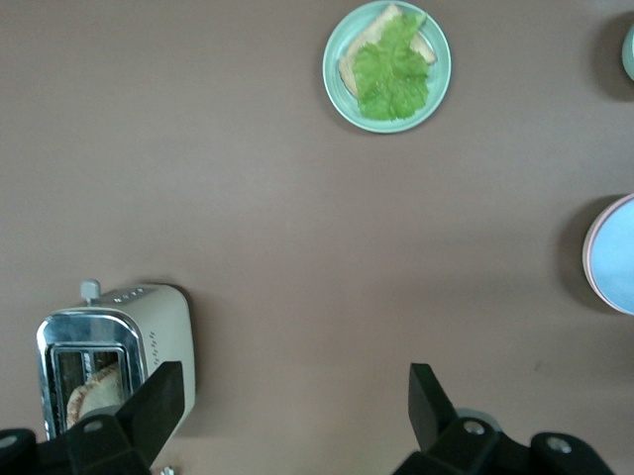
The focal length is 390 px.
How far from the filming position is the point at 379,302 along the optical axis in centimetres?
65.3

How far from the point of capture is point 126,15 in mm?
629

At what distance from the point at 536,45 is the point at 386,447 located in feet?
2.35

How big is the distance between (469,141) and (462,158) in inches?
1.18

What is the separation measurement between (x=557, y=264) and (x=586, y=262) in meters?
0.04

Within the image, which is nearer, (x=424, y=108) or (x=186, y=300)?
(x=424, y=108)

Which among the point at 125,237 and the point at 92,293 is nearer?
the point at 92,293

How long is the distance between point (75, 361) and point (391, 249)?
1.634ft

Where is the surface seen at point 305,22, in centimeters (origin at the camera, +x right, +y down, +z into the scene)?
(-2.3, -35.2, 61.1)

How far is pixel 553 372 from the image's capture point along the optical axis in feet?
2.13

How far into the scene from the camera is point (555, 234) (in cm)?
62.4

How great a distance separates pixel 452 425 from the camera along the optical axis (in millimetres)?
109

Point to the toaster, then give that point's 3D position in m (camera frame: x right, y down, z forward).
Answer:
[109,361], at (-0.296, 0.169, 0.535)

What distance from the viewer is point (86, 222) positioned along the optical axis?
672 millimetres

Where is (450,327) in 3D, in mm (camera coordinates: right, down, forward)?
(221, 145, 651)

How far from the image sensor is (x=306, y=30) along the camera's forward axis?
0.61m

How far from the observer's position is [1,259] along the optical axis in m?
0.69

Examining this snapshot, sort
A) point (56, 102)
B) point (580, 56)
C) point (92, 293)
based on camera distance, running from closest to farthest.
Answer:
point (92, 293) < point (580, 56) < point (56, 102)
